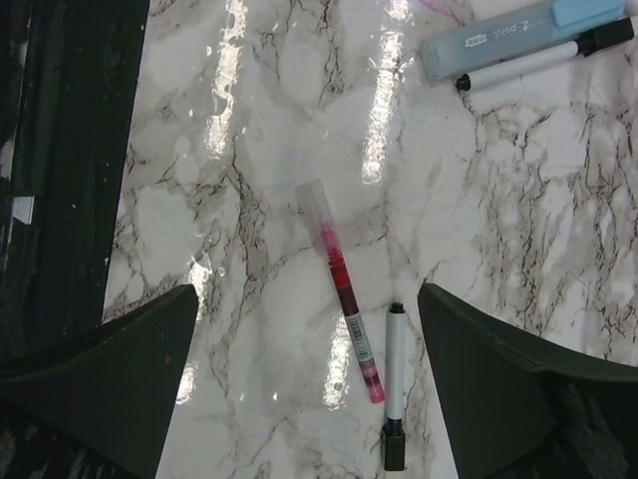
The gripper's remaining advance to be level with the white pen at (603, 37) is 15 cm.
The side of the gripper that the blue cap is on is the right.
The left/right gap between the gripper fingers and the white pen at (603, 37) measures 17 cm to the right.
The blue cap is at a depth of 22 cm.
